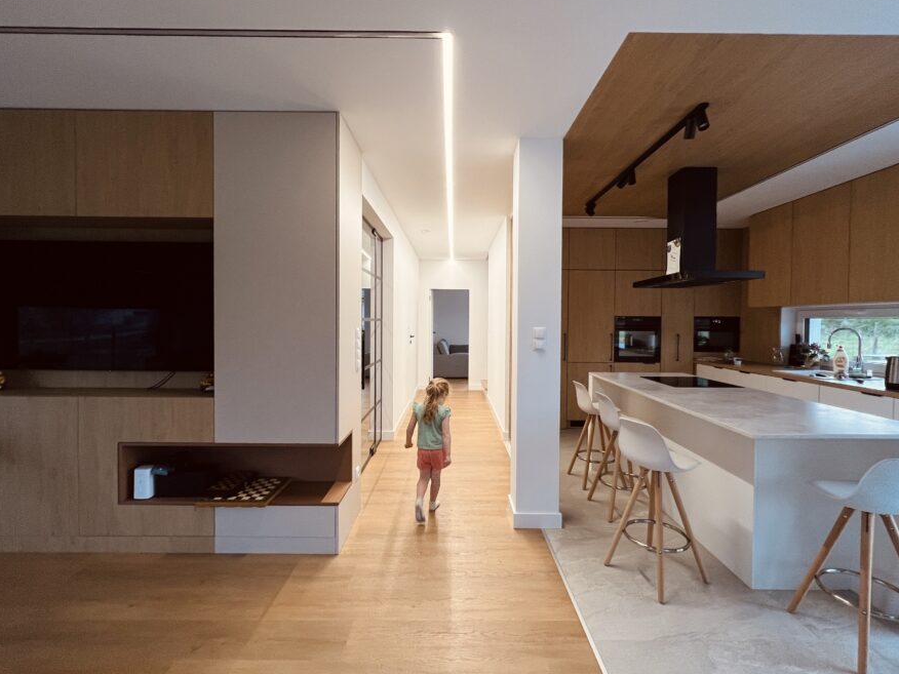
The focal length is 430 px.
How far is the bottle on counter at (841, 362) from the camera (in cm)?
412.9
